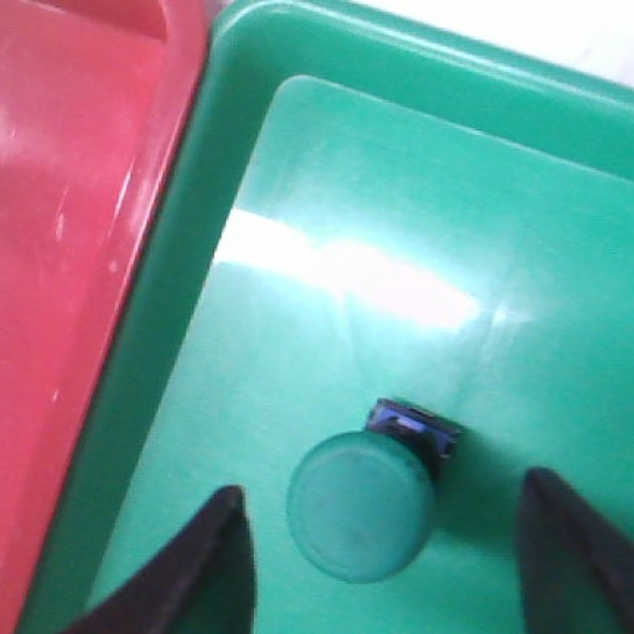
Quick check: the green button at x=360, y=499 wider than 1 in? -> Yes
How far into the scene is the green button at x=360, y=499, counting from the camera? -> The distance from the camera to the green button at x=360, y=499 is 18.2 cm.
